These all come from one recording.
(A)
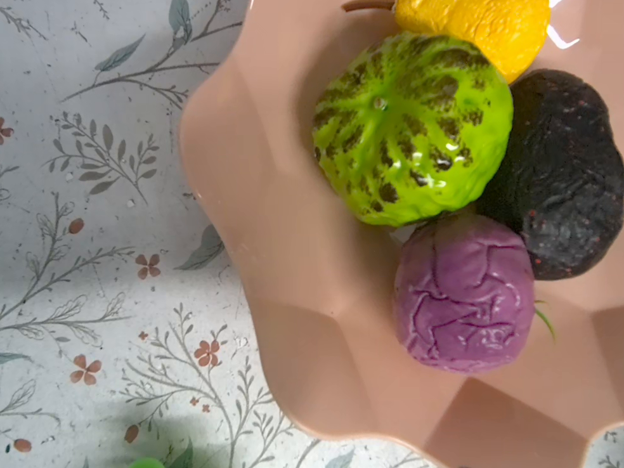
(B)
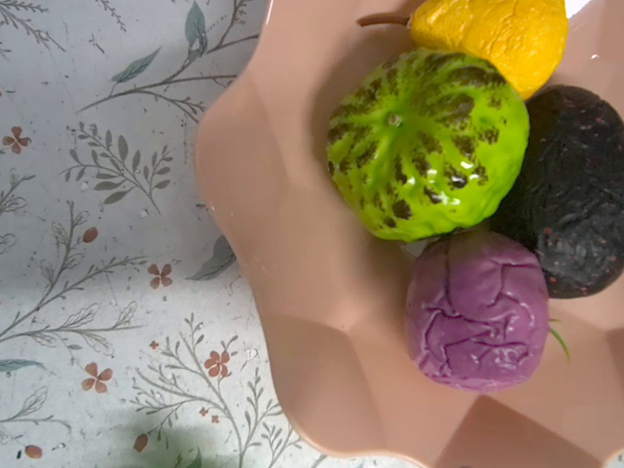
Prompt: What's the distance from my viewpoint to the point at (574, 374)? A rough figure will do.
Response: 0.20 metres.

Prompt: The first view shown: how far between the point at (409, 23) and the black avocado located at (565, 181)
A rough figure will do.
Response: 0.09 metres.

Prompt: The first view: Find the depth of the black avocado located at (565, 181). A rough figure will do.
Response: 0.18 metres.

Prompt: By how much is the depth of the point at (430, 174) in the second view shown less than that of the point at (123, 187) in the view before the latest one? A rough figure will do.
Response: 0.05 metres.

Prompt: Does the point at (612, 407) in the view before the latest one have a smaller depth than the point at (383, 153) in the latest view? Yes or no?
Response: No.

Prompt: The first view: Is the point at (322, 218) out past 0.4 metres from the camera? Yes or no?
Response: No.

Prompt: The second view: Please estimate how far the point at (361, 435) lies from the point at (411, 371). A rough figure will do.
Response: 0.04 metres.

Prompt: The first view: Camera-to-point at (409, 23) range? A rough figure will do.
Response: 0.19 metres.

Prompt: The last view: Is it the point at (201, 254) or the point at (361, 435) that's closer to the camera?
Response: The point at (361, 435).

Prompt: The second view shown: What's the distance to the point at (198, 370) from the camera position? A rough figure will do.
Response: 0.20 metres.

